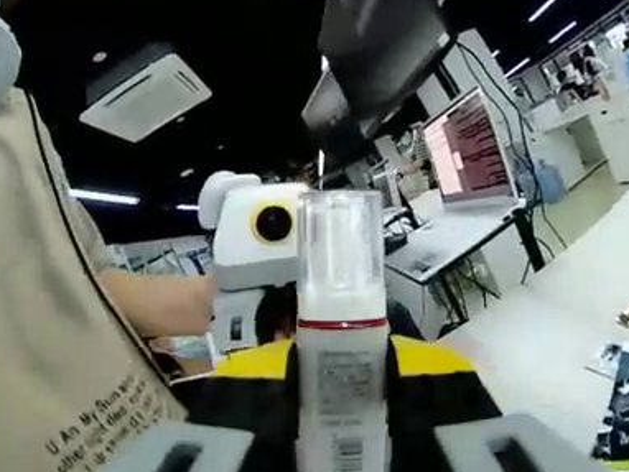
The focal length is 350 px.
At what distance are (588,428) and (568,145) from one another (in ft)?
12.351

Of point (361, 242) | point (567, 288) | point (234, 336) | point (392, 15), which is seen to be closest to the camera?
point (361, 242)

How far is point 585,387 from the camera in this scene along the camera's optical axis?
0.820 ft

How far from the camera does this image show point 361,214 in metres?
0.105

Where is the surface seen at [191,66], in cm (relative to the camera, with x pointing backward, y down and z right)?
(-258.4, -141.0, -108.8)

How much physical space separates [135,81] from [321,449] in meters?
2.755

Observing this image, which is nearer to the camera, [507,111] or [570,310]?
[570,310]

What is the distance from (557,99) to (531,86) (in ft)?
5.339

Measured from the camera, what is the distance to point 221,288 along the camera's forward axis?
21.2 centimetres

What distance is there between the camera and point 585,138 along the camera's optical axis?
9.143ft

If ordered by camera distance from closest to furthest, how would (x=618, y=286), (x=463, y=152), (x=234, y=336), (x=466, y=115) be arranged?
1. (x=234, y=336)
2. (x=618, y=286)
3. (x=466, y=115)
4. (x=463, y=152)

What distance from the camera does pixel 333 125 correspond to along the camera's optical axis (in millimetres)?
1596

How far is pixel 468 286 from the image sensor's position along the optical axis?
2.059 metres

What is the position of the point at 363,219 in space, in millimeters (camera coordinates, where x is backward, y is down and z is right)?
(-105, -5, 15)

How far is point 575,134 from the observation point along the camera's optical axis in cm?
287.5

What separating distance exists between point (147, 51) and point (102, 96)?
0.486 m

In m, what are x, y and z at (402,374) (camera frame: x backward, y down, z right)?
(-0.092, 0.040, 0.024)

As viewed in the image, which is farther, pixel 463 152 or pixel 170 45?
pixel 170 45

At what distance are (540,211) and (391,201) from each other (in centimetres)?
236.2

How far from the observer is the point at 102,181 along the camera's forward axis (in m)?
3.842

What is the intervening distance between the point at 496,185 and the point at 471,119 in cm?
14.2

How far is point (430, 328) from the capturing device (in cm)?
175.3
